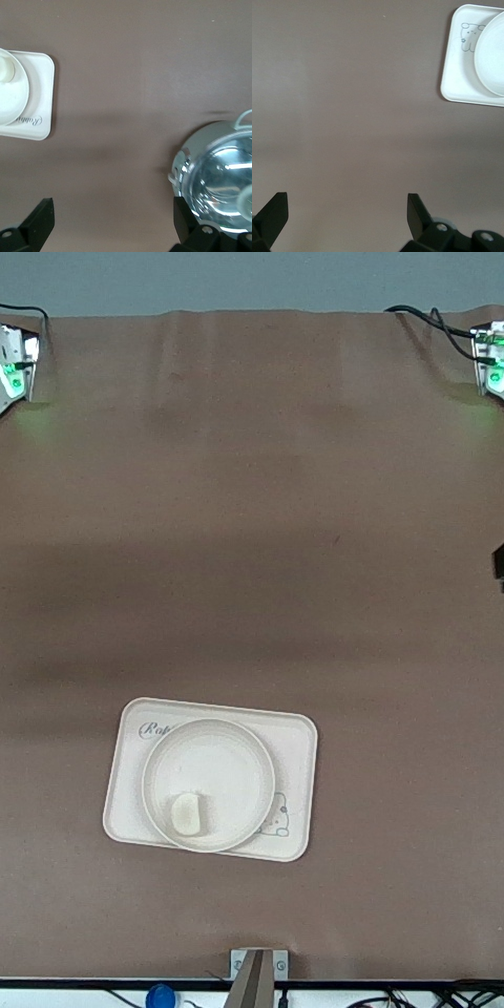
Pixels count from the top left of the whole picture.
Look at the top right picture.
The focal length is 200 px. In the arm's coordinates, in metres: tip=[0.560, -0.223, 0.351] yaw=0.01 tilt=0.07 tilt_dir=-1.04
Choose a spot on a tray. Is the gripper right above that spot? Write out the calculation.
Tray: at (451, 73)
Where the gripper would land: (351, 132)
Error right in the image ~ 0.248 m
Error up in the image ~ 0.141 m
Image right, in the arm's axes = (cos(yaw), sin(yaw)) = (cos(0.01), sin(0.01)) = (1.000, 0.010)
Image up, in the arm's axes = (-sin(yaw), cos(yaw)) = (-0.010, 1.000)
Move = error right * image right + error up * image up = 0.248 * (1.000, 0.010) + 0.141 * (-0.010, 1.000) = (0.247, 0.143) m
Target = tip + move = (0.560, -0.223) + (0.247, 0.143) = (0.807, -0.080) m
Distance to move = sqrt(0.247**2 + 0.143**2) = 0.285 m
Lined up (within 0.02 m)? 0.285 >= 0.02, so no
